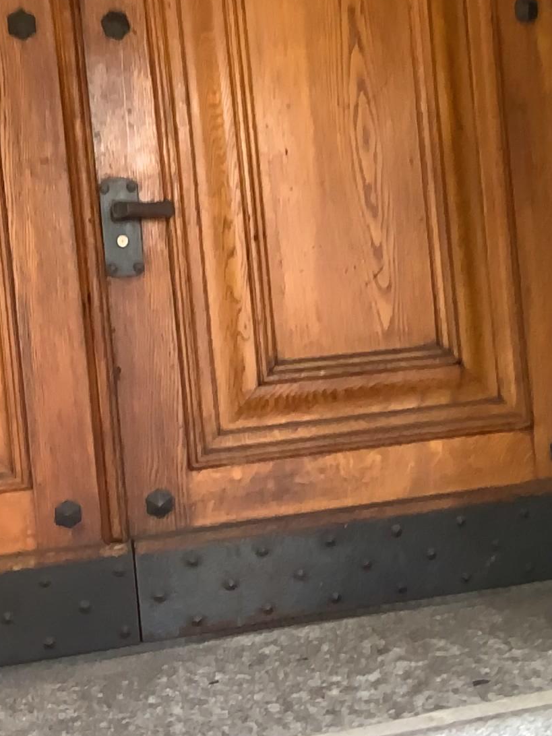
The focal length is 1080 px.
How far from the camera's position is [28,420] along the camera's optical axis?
2.44 m

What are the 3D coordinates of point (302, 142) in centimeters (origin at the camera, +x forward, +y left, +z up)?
(251, -6, 53)

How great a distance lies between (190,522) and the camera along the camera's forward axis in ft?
8.27

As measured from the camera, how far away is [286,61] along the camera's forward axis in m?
2.49

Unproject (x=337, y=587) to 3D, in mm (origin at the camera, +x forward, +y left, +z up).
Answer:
(2566, -146, -515)

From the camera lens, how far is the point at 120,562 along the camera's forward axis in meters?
2.49

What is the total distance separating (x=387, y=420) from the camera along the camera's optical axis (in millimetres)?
2580

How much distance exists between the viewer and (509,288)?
2613 mm

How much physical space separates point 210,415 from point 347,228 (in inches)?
21.4

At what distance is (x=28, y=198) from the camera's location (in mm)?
2410

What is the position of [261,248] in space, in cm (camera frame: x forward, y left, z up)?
(251, 3, 28)

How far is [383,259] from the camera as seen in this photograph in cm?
255

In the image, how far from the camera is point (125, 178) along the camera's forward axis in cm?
244
